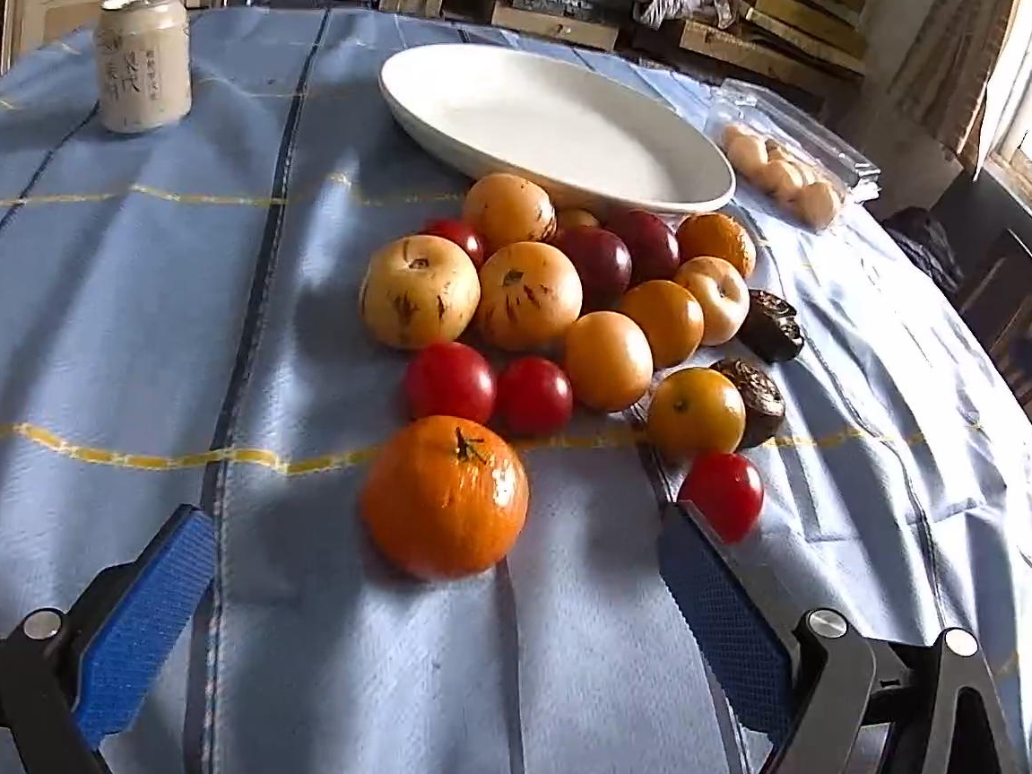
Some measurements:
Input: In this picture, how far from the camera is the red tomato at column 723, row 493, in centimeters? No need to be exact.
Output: The red tomato at column 723, row 493 has a depth from the camera of 16 centimeters.
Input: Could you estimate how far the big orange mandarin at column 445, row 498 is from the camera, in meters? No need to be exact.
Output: In camera coordinates, the big orange mandarin at column 445, row 498 has a depth of 0.13 meters.
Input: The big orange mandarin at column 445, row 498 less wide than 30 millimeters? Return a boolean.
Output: false
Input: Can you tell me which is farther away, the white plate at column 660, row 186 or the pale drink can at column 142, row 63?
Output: Of the white plate at column 660, row 186 and the pale drink can at column 142, row 63, the more distant from the viewpoint is the white plate.
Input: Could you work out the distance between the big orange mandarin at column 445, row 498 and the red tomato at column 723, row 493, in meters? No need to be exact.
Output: Going straight from the big orange mandarin at column 445, row 498 to the red tomato at column 723, row 493 covers 0.10 meters.
